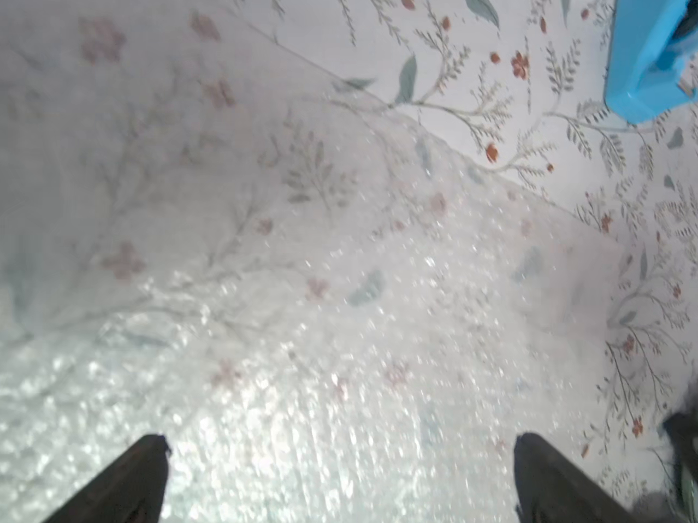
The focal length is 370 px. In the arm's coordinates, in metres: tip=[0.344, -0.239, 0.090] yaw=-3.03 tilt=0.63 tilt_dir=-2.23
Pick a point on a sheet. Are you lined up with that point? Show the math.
Sheet: pixel (247, 345)
Where the gripper would land if lowered vertically: (275, 357)
Gap right in the image ~ -0.012 m
Gap up in the image ~ 0.006 m
Image right, in the arm's axes = (cos(yaw), sin(yaw)) = (cos(-3.03), sin(-3.03)) = (-0.994, -0.111)
Image up, in the arm's axes = (-sin(yaw), cos(yaw)) = (0.111, -0.994)
Move = gap right * image right + gap up * image up = -0.012 * (-0.994, -0.111) + 0.006 * (0.111, -0.994) = (0.013, -0.005) m
Target = tip + move = (0.344, -0.239) + (0.013, -0.005) = (0.357, -0.244) m
Length of the move = sqrt(0.013**2 + (-0.005)**2) = 0.014 m
Lined up (within 0.02 m)? 0.014 < 0.02, so yes
